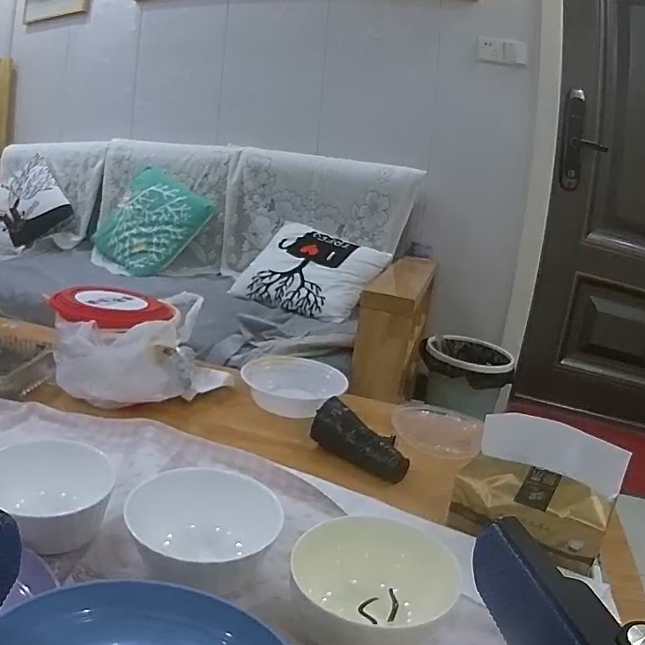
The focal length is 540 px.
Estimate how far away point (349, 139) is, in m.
1.738
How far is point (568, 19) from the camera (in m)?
1.434
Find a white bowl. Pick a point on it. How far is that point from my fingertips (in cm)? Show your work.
Where the fingertips would meet: at (248, 511), depth: about 12.9 cm
White bowl: at (203, 526), depth: about 43.6 cm
Forward = object depth - fingertip depth = 43.6 - 12.9 = 30.7 cm
Right of the fingertips: about -3.5 cm
Down from the fingertips: about 10.0 cm
Straight-line distance = sqrt(forward^2 + right^2 + down^2) = sqrt(30.7^2 + (-3.5)^2 + 10.0^2) = 32.5 cm
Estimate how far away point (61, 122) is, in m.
2.154
